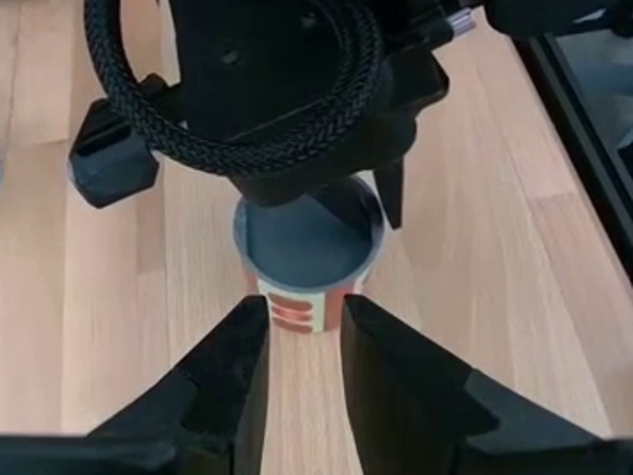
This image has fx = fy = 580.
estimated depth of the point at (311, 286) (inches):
9
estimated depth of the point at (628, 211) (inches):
15
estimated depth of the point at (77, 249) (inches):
14
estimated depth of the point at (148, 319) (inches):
13
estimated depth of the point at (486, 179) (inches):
13
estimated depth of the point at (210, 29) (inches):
6
